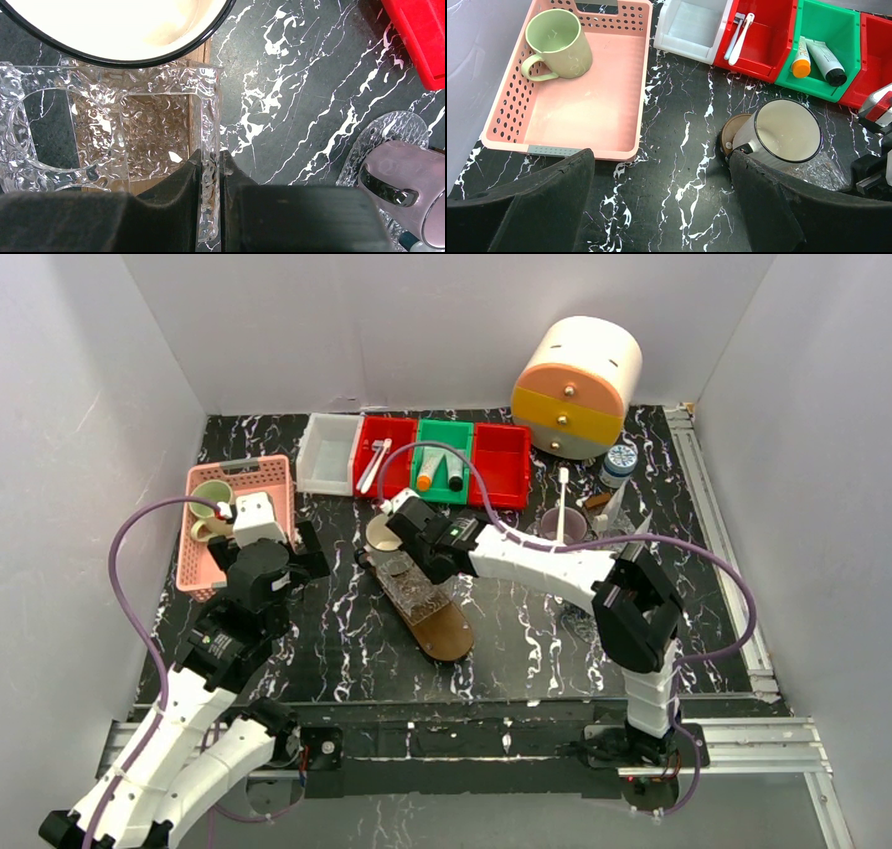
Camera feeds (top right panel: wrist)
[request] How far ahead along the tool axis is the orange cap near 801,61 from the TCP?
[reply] About 257 mm.
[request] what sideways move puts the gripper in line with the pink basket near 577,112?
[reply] From here, 155 mm left.
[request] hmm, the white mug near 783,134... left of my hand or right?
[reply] Right, I think.
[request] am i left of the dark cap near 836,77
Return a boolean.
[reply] True
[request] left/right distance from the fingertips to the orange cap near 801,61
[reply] Estimate: 239 mm right.
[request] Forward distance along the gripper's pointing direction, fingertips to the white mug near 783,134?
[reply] Estimated 119 mm.
